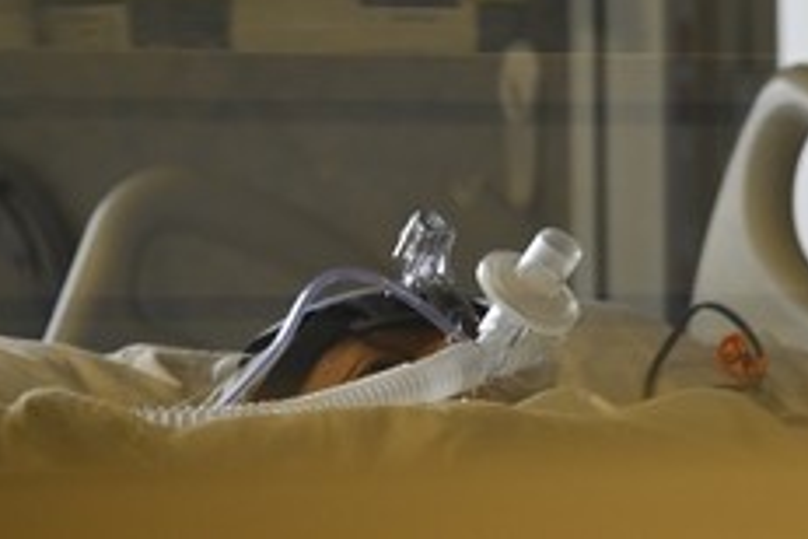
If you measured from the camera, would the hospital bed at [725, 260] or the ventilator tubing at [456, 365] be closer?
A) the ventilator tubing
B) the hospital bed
A
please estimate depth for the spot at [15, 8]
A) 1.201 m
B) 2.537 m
B
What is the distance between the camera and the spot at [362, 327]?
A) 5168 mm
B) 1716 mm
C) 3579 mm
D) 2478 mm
D
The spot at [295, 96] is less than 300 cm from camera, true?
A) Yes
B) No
A
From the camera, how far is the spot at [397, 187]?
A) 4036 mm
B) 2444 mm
B
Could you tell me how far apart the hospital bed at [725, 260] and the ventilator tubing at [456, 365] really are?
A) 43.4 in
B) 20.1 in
B
